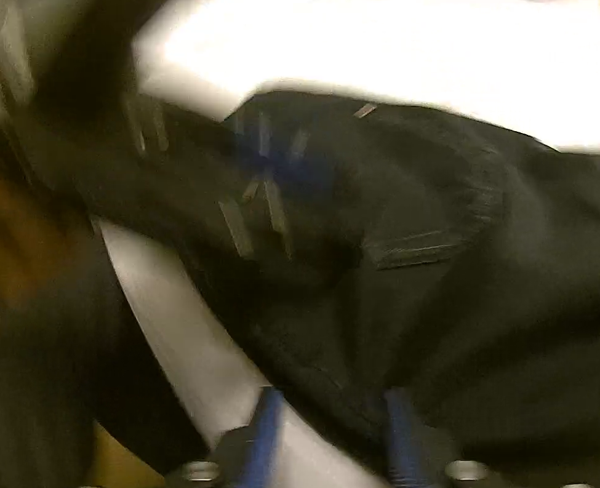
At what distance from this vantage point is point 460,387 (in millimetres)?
115

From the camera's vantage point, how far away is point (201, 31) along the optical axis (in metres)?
1.010

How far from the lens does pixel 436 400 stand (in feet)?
0.378

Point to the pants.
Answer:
(527, 274)

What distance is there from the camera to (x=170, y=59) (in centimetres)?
95.9
